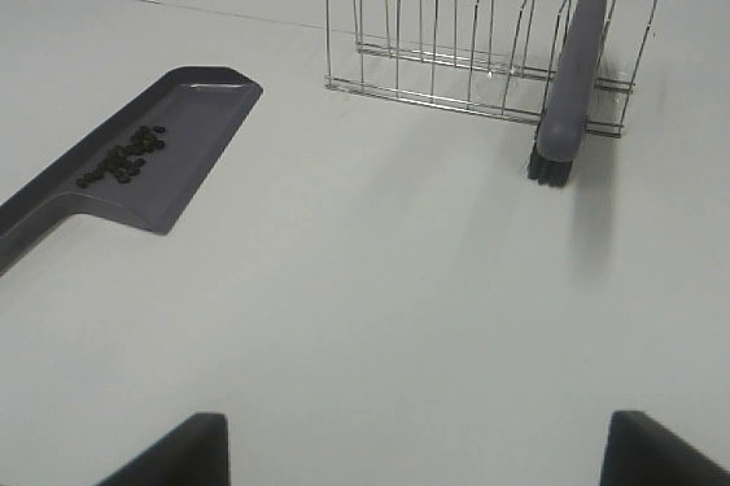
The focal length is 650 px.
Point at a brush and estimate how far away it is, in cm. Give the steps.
Pixel: (571, 84)
Edges: (550, 86), (591, 97)
Size in the image = sqrt((591 - 550)^2 + (97 - 86)^2) = 42 px
Actual size ≈ 3.1 cm
Depth = focal length * actual size / size in the image = 650 * 3.1 / 42 = 48.0 cm
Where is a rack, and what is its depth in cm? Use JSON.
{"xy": [454, 58], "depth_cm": 70.1}
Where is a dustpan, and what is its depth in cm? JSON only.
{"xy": [144, 148], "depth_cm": 57.8}
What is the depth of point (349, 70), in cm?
68.1
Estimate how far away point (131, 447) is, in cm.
39.3
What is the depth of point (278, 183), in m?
0.556
